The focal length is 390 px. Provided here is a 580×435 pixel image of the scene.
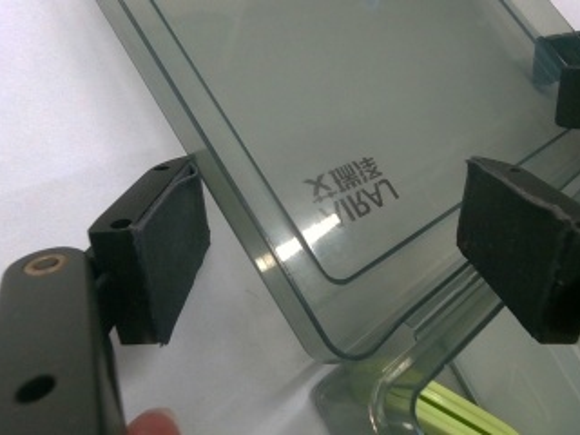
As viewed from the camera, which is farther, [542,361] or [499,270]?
[542,361]

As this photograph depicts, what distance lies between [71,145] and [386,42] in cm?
12.0

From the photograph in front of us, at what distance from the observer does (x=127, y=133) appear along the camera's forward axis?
0.351 ft

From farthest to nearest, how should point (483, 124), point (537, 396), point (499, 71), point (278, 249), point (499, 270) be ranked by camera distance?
point (499, 71) > point (483, 124) > point (537, 396) > point (278, 249) > point (499, 270)

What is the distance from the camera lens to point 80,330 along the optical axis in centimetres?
4.6

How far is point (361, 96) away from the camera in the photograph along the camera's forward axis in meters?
0.14

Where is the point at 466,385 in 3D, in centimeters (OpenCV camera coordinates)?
(5.5, 5.3, 12.0)

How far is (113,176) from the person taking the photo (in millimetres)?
102

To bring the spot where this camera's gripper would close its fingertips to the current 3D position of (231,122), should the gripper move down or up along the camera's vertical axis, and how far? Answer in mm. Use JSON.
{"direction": "up", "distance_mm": 21}

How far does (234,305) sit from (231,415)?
26 millimetres

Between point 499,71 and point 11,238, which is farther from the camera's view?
point 499,71

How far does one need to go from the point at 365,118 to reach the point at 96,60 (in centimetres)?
8.1

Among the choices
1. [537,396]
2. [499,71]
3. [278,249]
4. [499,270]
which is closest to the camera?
[499,270]

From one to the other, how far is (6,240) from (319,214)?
0.07m

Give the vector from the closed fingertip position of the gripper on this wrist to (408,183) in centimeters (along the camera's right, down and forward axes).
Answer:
(2.9, -0.6, 1.9)

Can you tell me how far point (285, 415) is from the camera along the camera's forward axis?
9.9 cm

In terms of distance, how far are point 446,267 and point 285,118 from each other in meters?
0.07

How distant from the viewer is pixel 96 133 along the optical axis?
0.10 metres

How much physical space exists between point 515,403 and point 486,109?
0.380 ft

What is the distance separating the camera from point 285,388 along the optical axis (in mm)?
101

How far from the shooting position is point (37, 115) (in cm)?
9.9

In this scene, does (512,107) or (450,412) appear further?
(512,107)

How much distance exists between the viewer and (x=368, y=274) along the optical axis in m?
0.11

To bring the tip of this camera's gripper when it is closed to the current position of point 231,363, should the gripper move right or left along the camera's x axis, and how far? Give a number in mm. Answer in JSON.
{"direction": "left", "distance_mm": 24}

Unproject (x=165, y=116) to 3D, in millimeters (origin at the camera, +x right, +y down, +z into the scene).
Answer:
(-33, -27, 106)

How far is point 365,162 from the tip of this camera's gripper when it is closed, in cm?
2.4

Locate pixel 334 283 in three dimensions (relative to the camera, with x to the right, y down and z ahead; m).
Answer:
(0.012, 0.017, 0.102)
